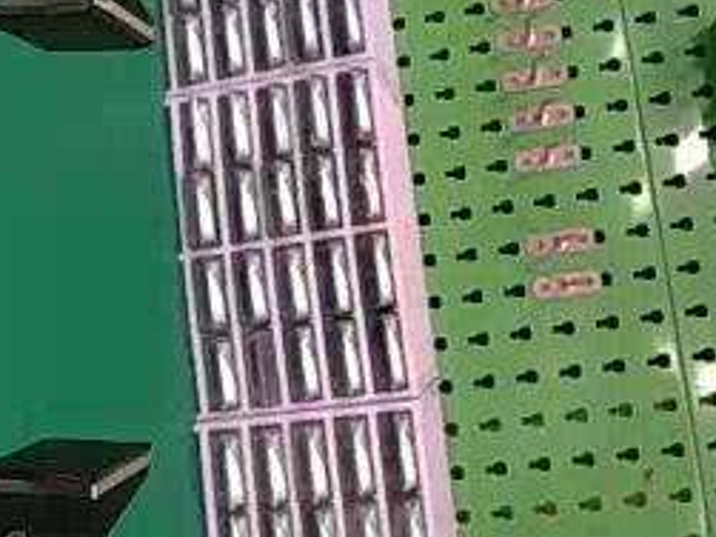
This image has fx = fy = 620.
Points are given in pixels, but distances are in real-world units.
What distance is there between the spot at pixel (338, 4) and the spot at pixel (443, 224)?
Roughly 27.0 centimetres.
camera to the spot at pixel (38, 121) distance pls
Roughly 48.9 centimetres.
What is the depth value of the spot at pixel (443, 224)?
Roughly 72.8 centimetres.
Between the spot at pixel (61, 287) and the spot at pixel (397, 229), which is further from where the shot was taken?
The spot at pixel (397, 229).
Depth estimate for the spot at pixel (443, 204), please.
Roughly 72.9 centimetres.
